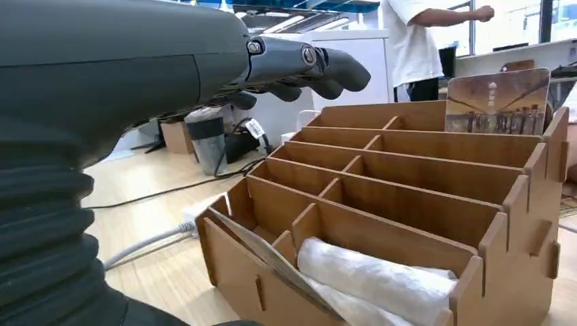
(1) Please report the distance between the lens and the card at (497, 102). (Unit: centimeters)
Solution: 16.1
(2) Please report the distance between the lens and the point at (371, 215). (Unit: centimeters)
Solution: 14.6
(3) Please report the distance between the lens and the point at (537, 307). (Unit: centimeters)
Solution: 15.8
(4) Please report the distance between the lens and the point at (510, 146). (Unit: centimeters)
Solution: 14.4
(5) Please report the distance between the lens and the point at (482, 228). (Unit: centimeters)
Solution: 12.6
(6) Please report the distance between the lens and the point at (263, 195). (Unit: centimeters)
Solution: 22.9
